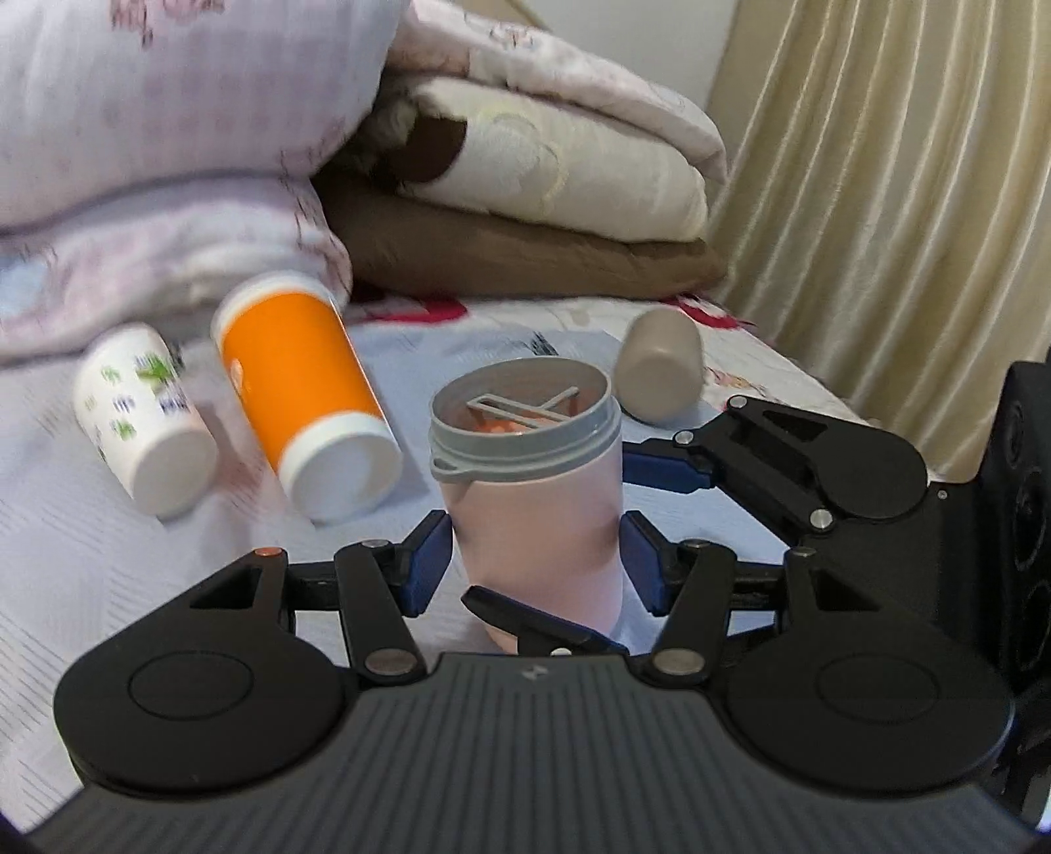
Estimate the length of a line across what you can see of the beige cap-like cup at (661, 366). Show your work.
Actual span ≈ 7.2 cm
Edges: (618, 354), (705, 379)
Apparent span = sqrt((705 - 618)^2 + (379 - 354)^2) = 91 px
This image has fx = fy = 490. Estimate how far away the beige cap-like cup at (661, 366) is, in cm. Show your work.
Depth = focal length * actual span / apparent span = 490 * 7.2 / 91 = 38.8 cm
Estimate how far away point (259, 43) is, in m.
0.214
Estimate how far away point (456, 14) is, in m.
0.394
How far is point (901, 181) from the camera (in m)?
0.737
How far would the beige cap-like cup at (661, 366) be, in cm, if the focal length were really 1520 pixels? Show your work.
Depth = focal length * actual span / apparent span = 1520 * 7.2 / 91 = 120.3 cm
